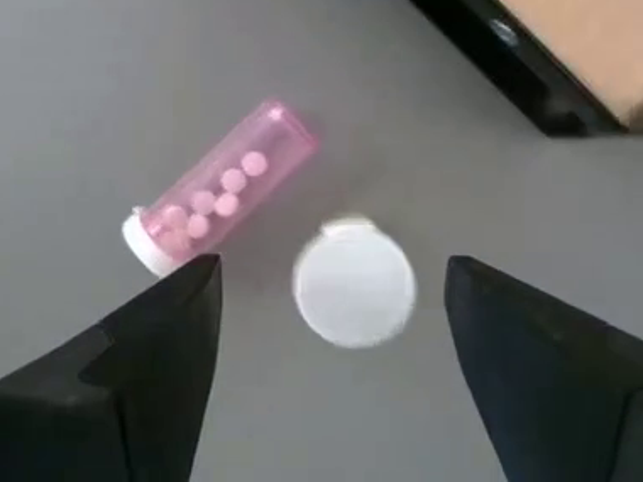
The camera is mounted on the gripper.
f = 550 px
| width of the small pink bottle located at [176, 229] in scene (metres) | 0.022 |
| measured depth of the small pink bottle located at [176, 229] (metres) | 0.172 |
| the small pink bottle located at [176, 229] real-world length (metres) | 0.066 |
